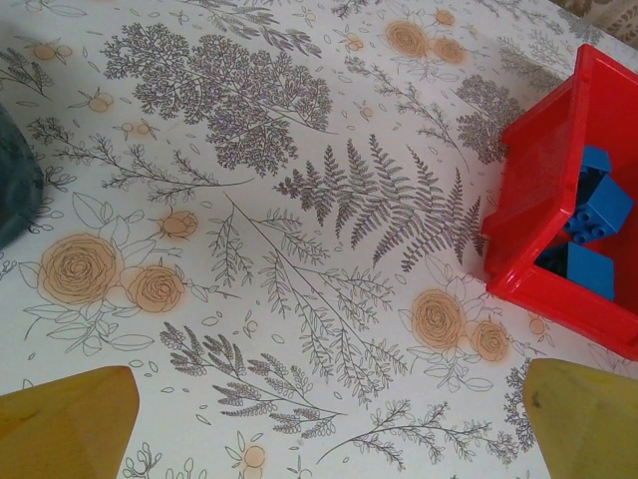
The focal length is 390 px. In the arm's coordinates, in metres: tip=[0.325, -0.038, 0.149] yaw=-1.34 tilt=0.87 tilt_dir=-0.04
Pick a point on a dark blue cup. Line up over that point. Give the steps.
Dark blue cup: at (21, 174)
Spot straight below the gripper: (255, 388)
Error right in the picture ≈ -0.121 m
Error up in the picture ≈ 0.094 m
Picture right, in the arm's axes = (cos(yaw), sin(yaw)) = (cos(-1.34), sin(-1.34)) = (0.229, -0.973)
Picture up, in the arm's axes = (-sin(yaw), cos(yaw)) = (0.973, 0.229)
Move = error right × picture right + error up × picture up = -0.121 × (0.229, -0.973) + 0.094 × (0.973, 0.229) = (0.064, 0.139) m
New position = tip + move = (0.325, -0.038) + (0.064, 0.139) = (0.389, 0.101) m
Length of the move = √(0.064² + 0.139²) = 0.153 m
Lined up before the move (within 0.02 m)? 0.153 ≥ 0.02, so no
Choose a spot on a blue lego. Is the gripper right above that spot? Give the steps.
Blue lego: at (572, 261)
Spot straight below the gripper: (255, 388)
Error right in the picture ≈ 0.205 m
Error up in the picture ≈ 0.077 m
Picture right, in the arm's axes = (cos(yaw), sin(yaw)) = (cos(-1.34), sin(-1.34)) = (0.229, -0.973)
Picture up, in the arm's axes = (-sin(yaw), cos(yaw)) = (0.973, 0.229)
Move = error right × picture right + error up × picture up = 0.205 × (0.229, -0.973) + 0.077 × (0.973, 0.229) = (0.122, -0.182) m
New position = tip + move = (0.325, -0.038) + (0.122, -0.182) = (0.447, -0.220) m
Length of the move = √(0.122² + (-0.182)²) = 0.219 m
Lined up (within 0.02 m)? 0.219 ≥ 0.02, so no
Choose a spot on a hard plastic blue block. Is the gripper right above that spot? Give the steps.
Hard plastic blue block: at (599, 219)
Spot straight below the gripper: (255, 388)
Error right in the picture ≈ 0.242 m
Error up in the picture ≈ 0.114 m
Picture right, in the arm's axes = (cos(yaw), sin(yaw)) = (cos(-1.34), sin(-1.34)) = (0.229, -0.973)
Picture up, in the arm's axes = (-sin(yaw), cos(yaw)) = (0.973, 0.229)
Move = error right × picture right + error up × picture up = 0.242 × (0.229, -0.973) + 0.114 × (0.973, 0.229) = (0.166, -0.209) m
New position = tip + move = (0.325, -0.038) + (0.166, -0.209) = (0.491, -0.247) m
Length of the move = √(0.166² + (-0.209)²) = 0.267 m
Lined up (within 0.02 m)? 0.267 ≥ 0.02, so no
